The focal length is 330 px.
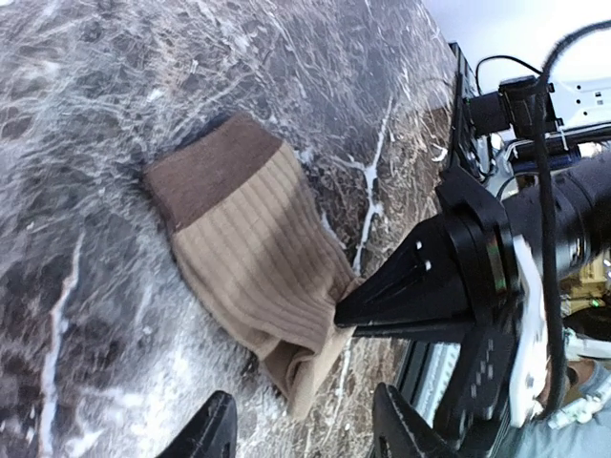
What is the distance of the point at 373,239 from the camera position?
0.236 metres

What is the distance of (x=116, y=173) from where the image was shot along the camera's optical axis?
0.394ft

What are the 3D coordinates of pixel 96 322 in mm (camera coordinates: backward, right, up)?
(-109, -79, -36)

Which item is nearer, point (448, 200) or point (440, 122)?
point (448, 200)

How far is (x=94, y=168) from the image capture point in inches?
4.46

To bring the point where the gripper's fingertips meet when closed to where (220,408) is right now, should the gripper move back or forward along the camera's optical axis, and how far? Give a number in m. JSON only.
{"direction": "back", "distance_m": 0.017}

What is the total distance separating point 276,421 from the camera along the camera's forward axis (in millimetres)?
161

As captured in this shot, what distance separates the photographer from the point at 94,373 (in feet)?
0.343

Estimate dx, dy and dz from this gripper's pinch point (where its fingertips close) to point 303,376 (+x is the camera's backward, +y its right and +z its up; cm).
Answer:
(-6.6, 0.1, -2.3)

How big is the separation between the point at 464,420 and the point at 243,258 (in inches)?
4.47

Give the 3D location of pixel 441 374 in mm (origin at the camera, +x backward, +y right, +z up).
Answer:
(-298, 150, -151)

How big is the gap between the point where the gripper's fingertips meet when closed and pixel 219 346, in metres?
0.067

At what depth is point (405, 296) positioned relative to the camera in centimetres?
15.8

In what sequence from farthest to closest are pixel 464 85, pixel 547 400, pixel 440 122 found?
pixel 464 85
pixel 440 122
pixel 547 400

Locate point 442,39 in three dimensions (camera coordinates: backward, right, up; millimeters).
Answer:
(-453, 244, 322)

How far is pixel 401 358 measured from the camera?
0.252 metres

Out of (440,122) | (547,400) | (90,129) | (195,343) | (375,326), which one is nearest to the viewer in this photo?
(547,400)

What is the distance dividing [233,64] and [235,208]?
0.085 metres

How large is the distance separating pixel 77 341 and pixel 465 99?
518 mm

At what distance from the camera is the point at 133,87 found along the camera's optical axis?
0.413ft

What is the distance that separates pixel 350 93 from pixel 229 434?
0.236 m

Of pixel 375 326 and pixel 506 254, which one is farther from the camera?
pixel 375 326

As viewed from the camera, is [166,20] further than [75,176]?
Yes

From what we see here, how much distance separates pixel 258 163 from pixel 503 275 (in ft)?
0.409

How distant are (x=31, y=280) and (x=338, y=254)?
15.9 centimetres

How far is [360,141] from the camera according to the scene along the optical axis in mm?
238

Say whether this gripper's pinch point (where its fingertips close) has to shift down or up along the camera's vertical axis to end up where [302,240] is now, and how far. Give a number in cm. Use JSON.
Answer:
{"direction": "up", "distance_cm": 4.6}
